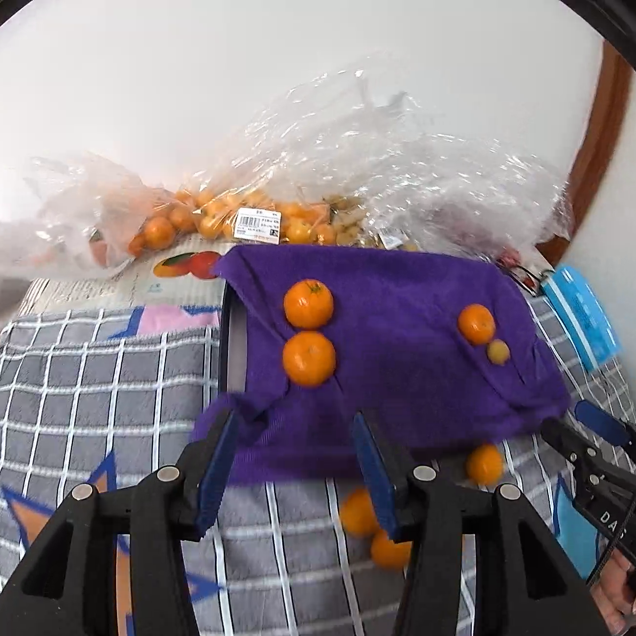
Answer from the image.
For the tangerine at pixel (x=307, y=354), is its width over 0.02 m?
yep
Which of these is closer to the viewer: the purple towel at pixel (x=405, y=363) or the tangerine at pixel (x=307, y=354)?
tangerine
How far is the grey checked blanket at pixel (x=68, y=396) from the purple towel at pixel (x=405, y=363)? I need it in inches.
11.9
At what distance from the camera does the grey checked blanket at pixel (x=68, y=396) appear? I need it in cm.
20.8
